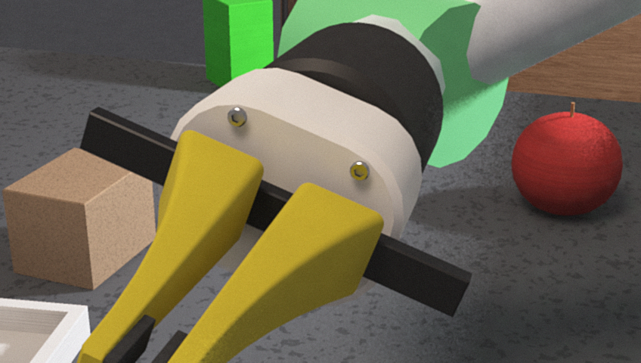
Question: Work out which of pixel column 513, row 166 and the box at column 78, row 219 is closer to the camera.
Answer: Depth-wise, of pixel column 513, row 166 and the box at column 78, row 219, the nearer is the box at column 78, row 219.

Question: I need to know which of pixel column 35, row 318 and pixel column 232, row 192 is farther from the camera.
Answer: Seen from the camera, of pixel column 35, row 318 and pixel column 232, row 192 the further one is pixel column 35, row 318.

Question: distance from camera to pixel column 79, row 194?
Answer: Pixel column 79, row 194 appears at a camera distance of 0.580 metres.

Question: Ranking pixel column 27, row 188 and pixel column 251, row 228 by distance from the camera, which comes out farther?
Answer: Of pixel column 27, row 188 and pixel column 251, row 228, the more distant from the viewpoint is pixel column 27, row 188.

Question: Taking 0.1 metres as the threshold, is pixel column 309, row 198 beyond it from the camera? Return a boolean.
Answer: true

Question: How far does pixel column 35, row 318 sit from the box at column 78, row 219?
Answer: The 3D distance between the box at column 78, row 219 and pixel column 35, row 318 comes to 0.066 metres.

